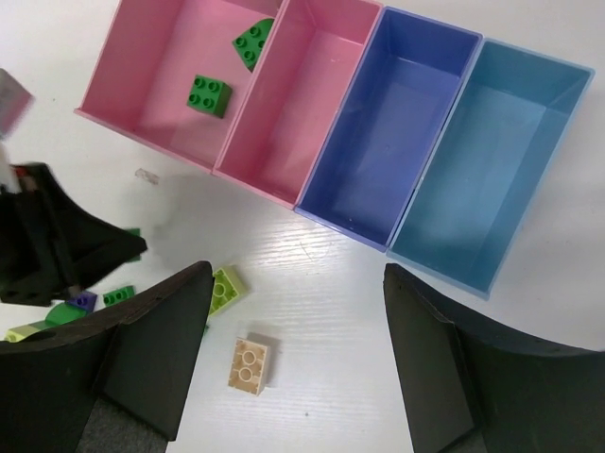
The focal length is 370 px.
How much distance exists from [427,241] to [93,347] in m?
0.291

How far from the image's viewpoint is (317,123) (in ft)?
1.145

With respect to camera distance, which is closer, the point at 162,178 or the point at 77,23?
the point at 162,178

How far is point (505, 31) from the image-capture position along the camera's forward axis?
1.041 ft

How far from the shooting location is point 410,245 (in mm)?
327

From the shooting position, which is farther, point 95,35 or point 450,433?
point 95,35

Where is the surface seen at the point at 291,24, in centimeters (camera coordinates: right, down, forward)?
(-1.6, -16.4, 30.3)

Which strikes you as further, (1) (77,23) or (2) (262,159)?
(1) (77,23)

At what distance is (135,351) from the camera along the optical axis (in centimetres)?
8.7

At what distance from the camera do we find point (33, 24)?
432 mm

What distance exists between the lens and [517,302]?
0.309 metres

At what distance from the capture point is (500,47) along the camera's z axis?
0.252 meters

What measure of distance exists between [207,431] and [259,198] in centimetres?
24.0

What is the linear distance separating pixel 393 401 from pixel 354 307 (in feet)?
0.296

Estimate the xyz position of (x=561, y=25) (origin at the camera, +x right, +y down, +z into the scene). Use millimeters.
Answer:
(210, -167, 308)

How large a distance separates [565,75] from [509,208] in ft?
0.323

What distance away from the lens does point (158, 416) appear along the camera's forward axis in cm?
10.0
